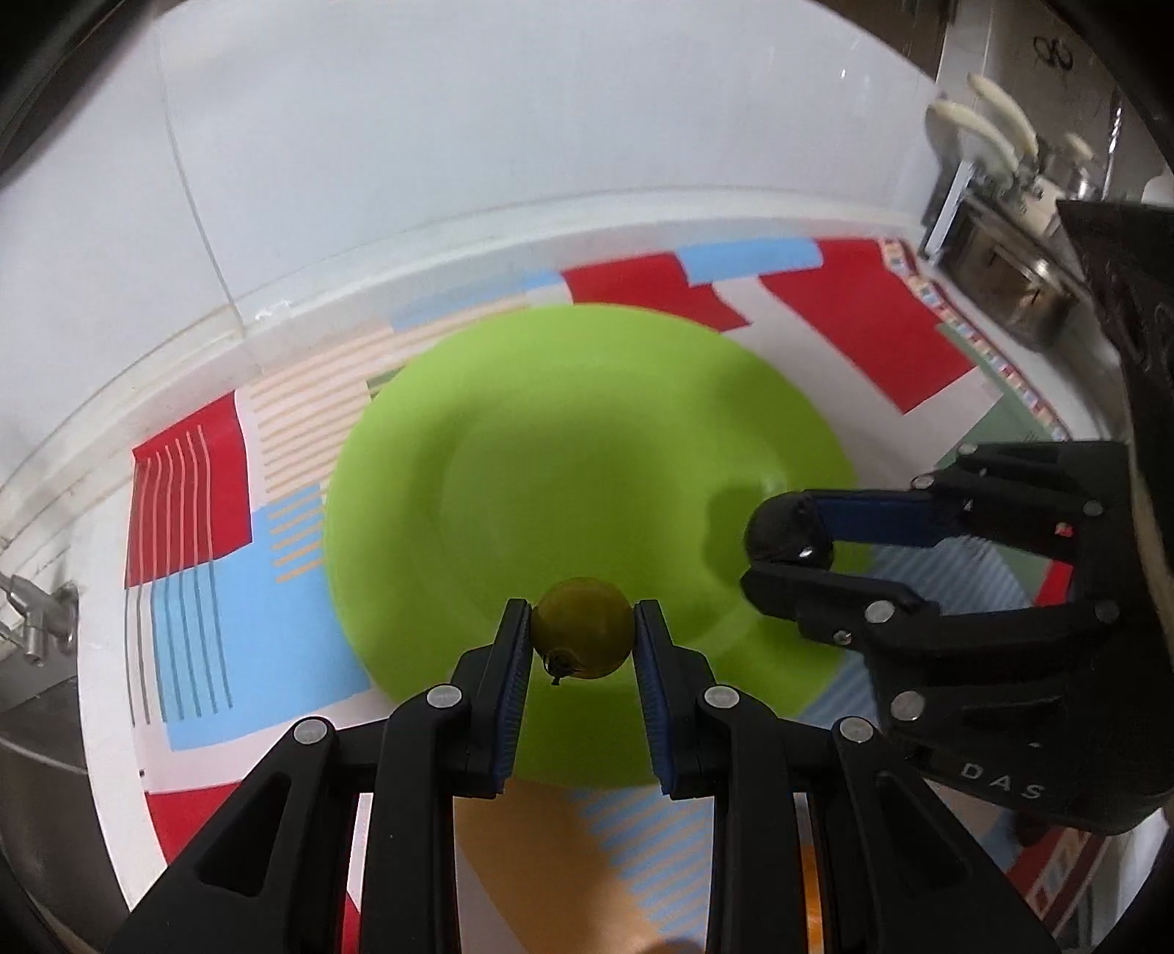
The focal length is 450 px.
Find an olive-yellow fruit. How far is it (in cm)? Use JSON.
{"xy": [580, 627], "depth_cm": 10.4}
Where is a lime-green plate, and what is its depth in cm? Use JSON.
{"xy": [605, 442], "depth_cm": 19.4}
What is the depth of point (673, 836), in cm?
11.4
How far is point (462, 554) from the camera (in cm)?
16.2
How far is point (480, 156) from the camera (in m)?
0.185
